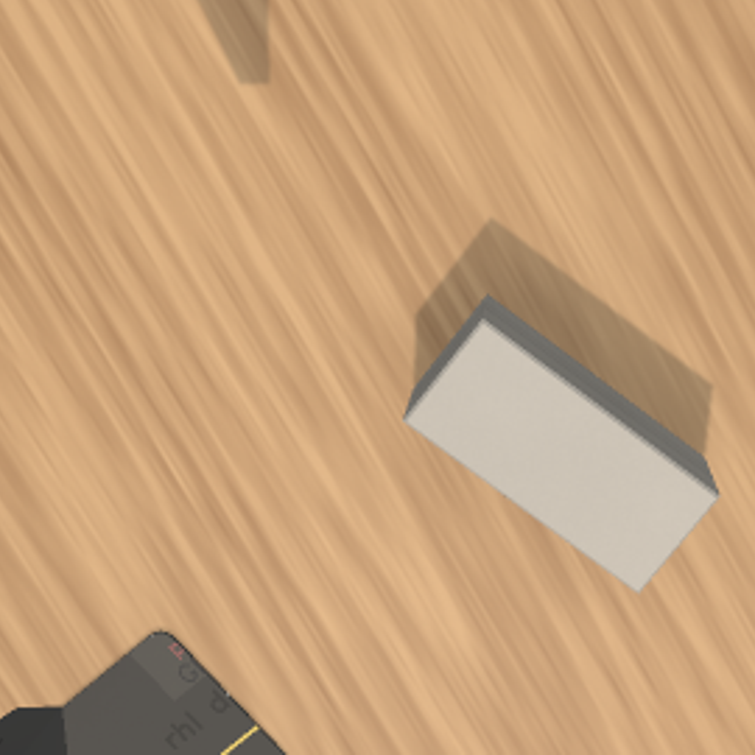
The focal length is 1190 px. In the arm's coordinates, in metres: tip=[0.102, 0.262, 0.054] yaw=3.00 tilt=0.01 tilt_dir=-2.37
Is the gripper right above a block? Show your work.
Block: at (563, 446)
Spot straight below the gripper: (555, 473)
Offset right in the picture ≈ 0.001 m
Offset up in the picture ≈ 0.004 m
Picture right, in the arm's axes = (cos(yaw), sin(yaw)) = (cos(3.00), sin(3.00)) = (-0.990, 0.141)
Picture up, in the arm's axes = (-sin(yaw), cos(yaw)) = (-0.141, -0.990)
Move = offset right · picture right + offset up · picture up = 0.001 · (-0.990, 0.141) + 0.004 · (-0.141, -0.990) = (-0.002, -0.004) m
New position = tip + move = (0.102, 0.262) + (-0.002, -0.004) = (0.100, 0.258) m
Length of the move = √((-0.002)² + (-0.004)²) = 0.004 m
Lined up (within 0.02 m)? 0.004 < 0.02, so yes
